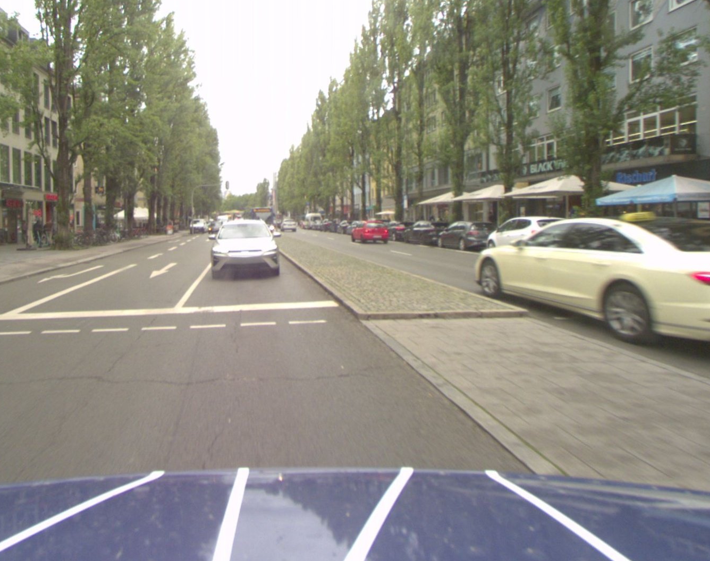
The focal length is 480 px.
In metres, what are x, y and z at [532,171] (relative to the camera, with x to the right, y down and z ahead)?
(11.69, -7.74, 36.73)

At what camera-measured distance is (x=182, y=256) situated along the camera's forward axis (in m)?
21.1

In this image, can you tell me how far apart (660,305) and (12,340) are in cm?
812

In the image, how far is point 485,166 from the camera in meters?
45.2

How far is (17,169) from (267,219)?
27536 mm

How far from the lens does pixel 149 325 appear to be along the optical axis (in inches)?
290

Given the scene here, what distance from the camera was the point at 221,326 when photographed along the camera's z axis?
734 centimetres

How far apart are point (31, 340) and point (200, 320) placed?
102 inches

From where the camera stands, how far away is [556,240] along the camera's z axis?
1893 cm

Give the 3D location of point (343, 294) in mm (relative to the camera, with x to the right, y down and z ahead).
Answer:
(-330, 259, 9748)

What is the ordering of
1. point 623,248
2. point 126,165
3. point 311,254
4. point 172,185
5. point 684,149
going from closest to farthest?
point 623,248 < point 311,254 < point 684,149 < point 126,165 < point 172,185

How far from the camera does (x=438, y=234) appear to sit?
2895cm

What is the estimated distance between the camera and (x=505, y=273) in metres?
8.87

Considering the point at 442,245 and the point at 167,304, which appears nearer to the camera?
the point at 167,304

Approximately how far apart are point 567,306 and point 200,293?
6916mm

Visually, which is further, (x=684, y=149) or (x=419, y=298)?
(x=684, y=149)

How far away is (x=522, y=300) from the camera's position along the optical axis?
8.63m

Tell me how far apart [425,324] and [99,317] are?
18.0 feet

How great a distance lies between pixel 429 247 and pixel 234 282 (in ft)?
58.8

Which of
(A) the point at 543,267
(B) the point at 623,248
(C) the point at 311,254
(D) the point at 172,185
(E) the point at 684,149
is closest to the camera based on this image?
(B) the point at 623,248

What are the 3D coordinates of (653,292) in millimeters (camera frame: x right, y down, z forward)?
(3067, 86, 6144)

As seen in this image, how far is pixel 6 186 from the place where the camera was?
29.9m
